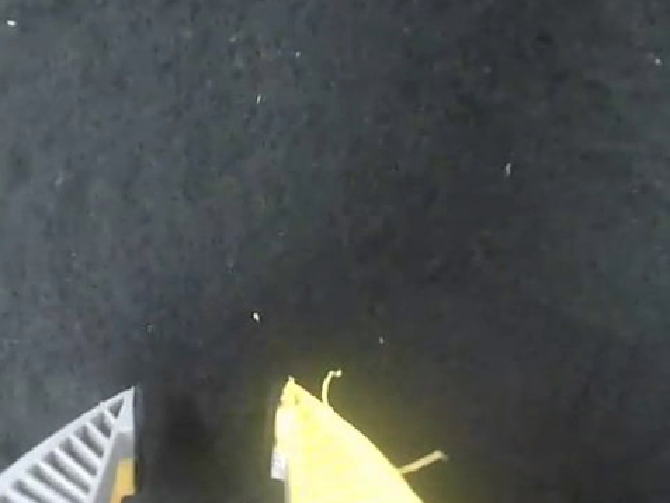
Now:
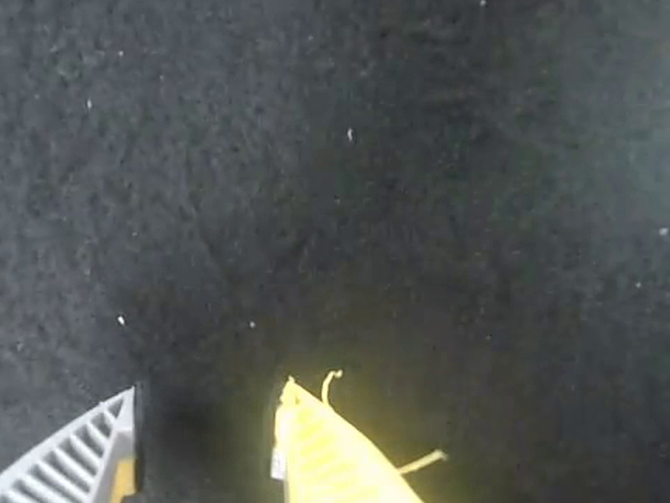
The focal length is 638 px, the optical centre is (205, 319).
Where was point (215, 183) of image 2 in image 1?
[365, 194]
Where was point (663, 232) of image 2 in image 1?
out of view
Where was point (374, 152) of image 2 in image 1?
[526, 187]
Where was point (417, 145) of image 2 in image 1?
[570, 187]
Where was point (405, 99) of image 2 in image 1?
[564, 140]
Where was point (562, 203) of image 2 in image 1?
out of view
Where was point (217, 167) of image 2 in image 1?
[369, 179]
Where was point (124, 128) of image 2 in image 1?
[283, 127]
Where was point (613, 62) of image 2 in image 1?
out of view
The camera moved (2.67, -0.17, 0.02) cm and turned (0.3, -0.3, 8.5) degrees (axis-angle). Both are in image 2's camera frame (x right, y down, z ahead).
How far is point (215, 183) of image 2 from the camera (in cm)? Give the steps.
Same point in image 1: (365, 194)
Lens distortion: small
Without the rotation = (365, 194) rotated by (-0.3, 0.3, -8.5) degrees = (348, 175)
Shift in x = 348 - 215 = 133 px
Pixels from centre = 348 - 205 = 143 px
Depth = (focal length * move right - pixels from centre * move ahead) / shift = (638 * 2.67 - 143 * 0.02) / 133 = (1703.46 - 2.86) / 133 = 1700.6 / 133 = 12.8 cm
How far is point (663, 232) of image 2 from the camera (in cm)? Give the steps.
Same point in image 1: out of view, so can't triangulate
Depth by eye ~ 13.0 cm
